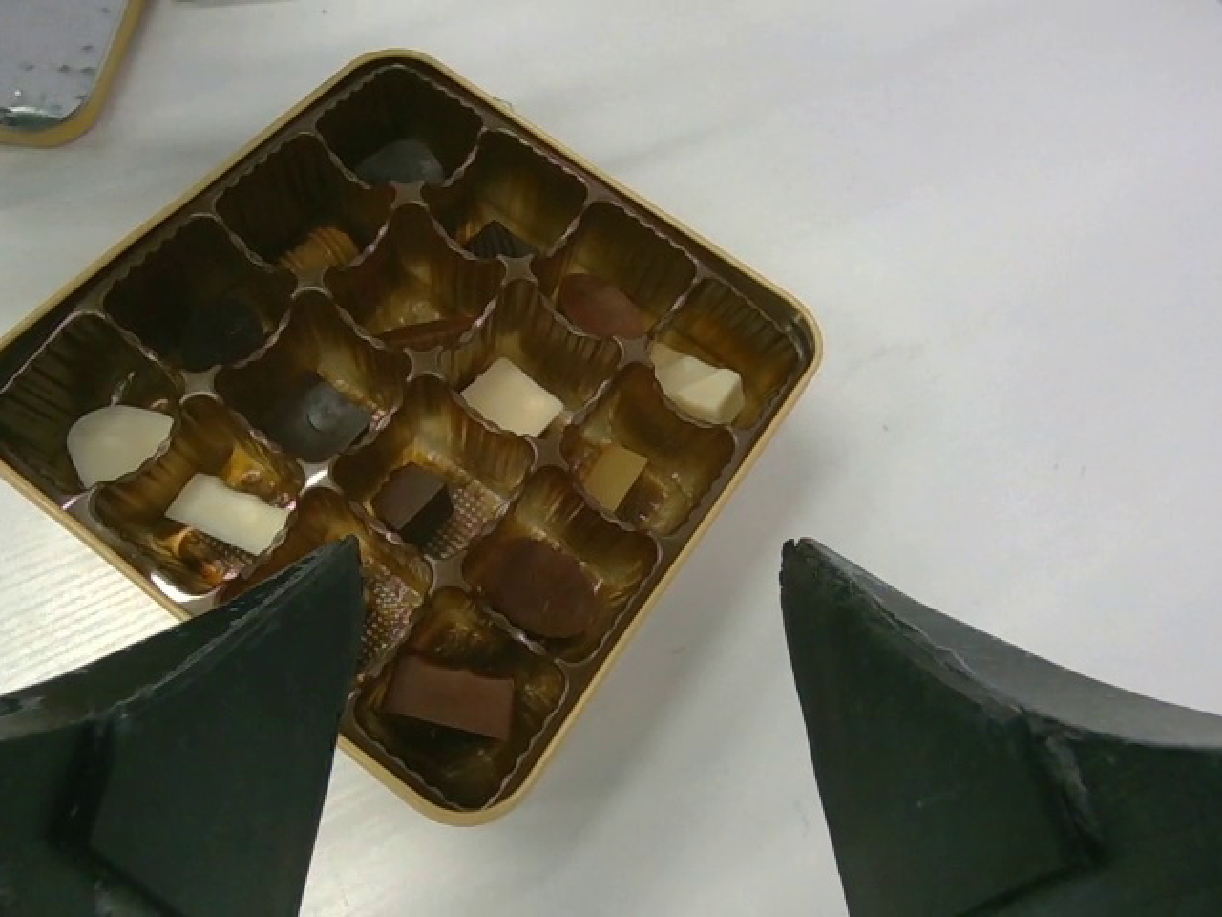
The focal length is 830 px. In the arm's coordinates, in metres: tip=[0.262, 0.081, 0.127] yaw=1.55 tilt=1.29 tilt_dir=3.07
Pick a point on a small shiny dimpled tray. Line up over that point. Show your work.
Small shiny dimpled tray: at (411, 352)
Spot straight below the gripper: (526, 636)
Gap right in the image ~ -0.035 m
Gap up in the image ~ 0.074 m
Image right, in the arm's axes = (cos(yaw), sin(yaw)) = (cos(1.55), sin(1.55)) = (0.021, 1.000)
Image up, in the arm's axes = (-sin(yaw), cos(yaw)) = (-1.000, 0.021)
Move = gap right * image right + gap up * image up = -0.035 * (0.021, 1.000) + 0.074 * (-1.000, 0.021) = (-0.075, -0.033) m
Target = tip + move = (0.262, 0.081) + (-0.075, -0.033) = (0.187, 0.048) m
Length of the move = sqrt((-0.075)**2 + (-0.033)**2) = 0.082 m
Lined up to begin with (within 0.02 m)? 0.082 >= 0.02, so no
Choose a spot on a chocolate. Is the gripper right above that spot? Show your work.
Chocolate: at (438, 696)
Spot straight below the gripper: (526, 636)
Gap right in the image ~ -0.022 m
Gap up in the image ~ -0.015 m
Image right, in the arm's axes = (cos(yaw), sin(yaw)) = (cos(1.55), sin(1.55)) = (0.021, 1.000)
Image up, in the arm's axes = (-sin(yaw), cos(yaw)) = (-1.000, 0.021)
Move = gap right * image right + gap up * image up = -0.022 * (0.021, 1.000) + (-0.015) * (-1.000, 0.021) = (0.015, -0.022) m
Target = tip + move = (0.262, 0.081) + (0.015, -0.022) = (0.277, 0.059) m
Length of the move = sqrt(0.015**2 + (-0.022)**2) = 0.027 m
Lined up (within 0.02 m)? 0.027 >= 0.02, so no
